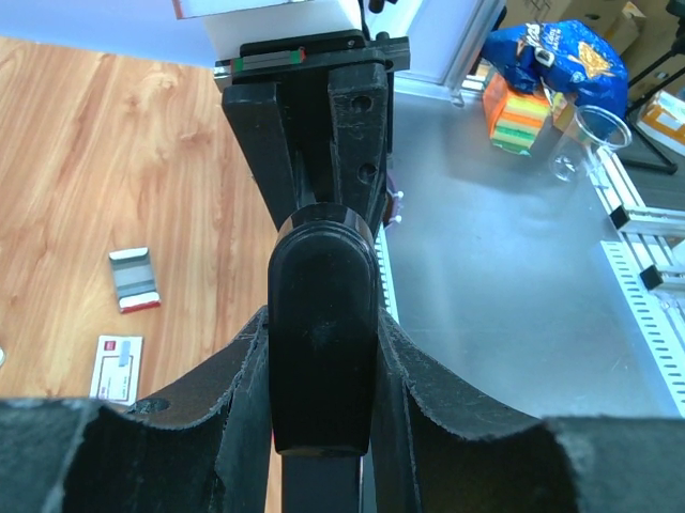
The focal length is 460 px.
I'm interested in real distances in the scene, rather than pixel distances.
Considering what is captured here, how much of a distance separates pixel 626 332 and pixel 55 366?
657 mm

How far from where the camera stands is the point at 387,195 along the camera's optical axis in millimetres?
631

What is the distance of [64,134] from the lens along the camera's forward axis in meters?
0.560

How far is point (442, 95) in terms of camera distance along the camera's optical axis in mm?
807

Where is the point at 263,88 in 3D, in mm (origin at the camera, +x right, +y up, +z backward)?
(-31, 65, -178)

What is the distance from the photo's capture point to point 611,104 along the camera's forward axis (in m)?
0.726

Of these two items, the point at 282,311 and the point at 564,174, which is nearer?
the point at 282,311

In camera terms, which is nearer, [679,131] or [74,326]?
[74,326]

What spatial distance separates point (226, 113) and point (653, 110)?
9.979 ft

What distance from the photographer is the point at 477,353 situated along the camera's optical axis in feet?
1.734

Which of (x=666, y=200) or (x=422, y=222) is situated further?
(x=666, y=200)

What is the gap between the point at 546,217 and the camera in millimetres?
693

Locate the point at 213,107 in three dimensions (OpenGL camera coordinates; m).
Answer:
(-0.184, 0.212, -0.653)

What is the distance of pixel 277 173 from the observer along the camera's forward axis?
199mm

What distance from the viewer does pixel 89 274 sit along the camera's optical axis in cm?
46.7

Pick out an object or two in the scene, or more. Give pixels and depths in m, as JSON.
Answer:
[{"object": "labelled card", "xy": [118, 369], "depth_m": 0.411}, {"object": "small staple box", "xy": [133, 279], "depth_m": 0.469}]

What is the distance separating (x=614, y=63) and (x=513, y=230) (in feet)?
1.148

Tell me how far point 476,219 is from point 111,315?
475mm
